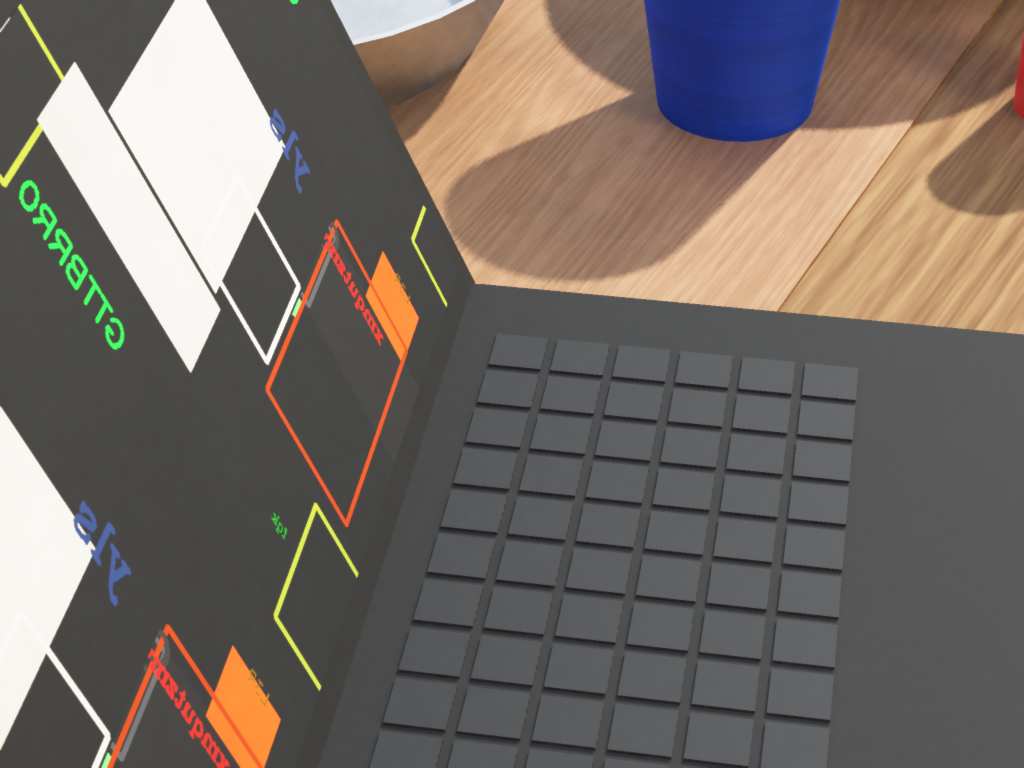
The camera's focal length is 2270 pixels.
For the spot at pixel 853,453 and the spot at pixel 302,656, which is farther from the camera?
A: the spot at pixel 302,656
B: the spot at pixel 853,453
Answer: B
For the spot at pixel 97,9 and the spot at pixel 792,62, which is farther from the camera?
A: the spot at pixel 792,62
B: the spot at pixel 97,9
Answer: A
The spot at pixel 853,453 from the spot at pixel 792,62, distance?
A: 12 cm
B: 30 cm
C: 48 cm
D: 19 cm
Answer: D
What's the z-distance of the spot at pixel 547,732 from the camera?
A: 57 cm
B: 116 cm
Answer: A
Give the depth of the spot at pixel 152,573 relative to the camera.
A: 51 cm
B: 140 cm
C: 85 cm
D: 231 cm
Answer: A
What's the depth to the spot at pixel 641,737?
A: 30 cm
B: 57 cm
C: 16 cm
Answer: B
I'd like to know the distance between the spot at pixel 97,9 and the spot at pixel 547,732.
A: 21 cm
B: 12 cm
Answer: A
How far does the spot at pixel 152,573 sit from the spot at pixel 641,737?
A: 6 cm
B: 29 cm
C: 13 cm
D: 3 cm
Answer: C
